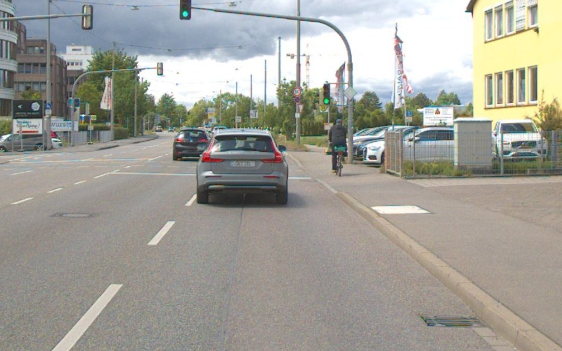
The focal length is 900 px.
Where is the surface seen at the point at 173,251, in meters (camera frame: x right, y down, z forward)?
(-1.38, 0.94, 11.64)

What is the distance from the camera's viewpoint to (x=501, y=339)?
6.97 m

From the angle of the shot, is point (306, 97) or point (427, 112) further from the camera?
point (306, 97)

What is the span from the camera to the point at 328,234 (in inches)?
545

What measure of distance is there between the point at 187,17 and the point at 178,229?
22844 millimetres

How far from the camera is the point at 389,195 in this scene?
65.7 feet

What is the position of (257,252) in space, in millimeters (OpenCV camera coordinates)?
(-311, 939, 11612)

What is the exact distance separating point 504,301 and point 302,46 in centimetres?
5595

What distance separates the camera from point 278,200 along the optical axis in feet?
58.4

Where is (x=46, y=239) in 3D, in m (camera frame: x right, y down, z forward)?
(-3.32, 0.86, 12.76)

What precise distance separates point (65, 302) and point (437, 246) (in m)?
5.05

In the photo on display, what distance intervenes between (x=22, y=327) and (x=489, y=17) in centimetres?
4399

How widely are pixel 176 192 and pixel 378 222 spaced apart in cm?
904

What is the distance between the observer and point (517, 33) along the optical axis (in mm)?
43453

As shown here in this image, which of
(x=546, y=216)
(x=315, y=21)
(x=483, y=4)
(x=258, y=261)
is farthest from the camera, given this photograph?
(x=483, y=4)

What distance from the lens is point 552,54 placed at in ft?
129

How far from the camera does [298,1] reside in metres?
62.6

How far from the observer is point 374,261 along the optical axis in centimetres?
1092

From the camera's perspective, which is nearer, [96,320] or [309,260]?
[96,320]

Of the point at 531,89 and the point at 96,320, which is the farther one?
the point at 531,89

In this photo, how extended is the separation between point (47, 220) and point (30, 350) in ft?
30.3

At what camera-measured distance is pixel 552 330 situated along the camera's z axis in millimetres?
6730

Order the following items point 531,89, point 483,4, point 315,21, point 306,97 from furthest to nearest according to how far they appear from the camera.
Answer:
1. point 306,97
2. point 483,4
3. point 531,89
4. point 315,21
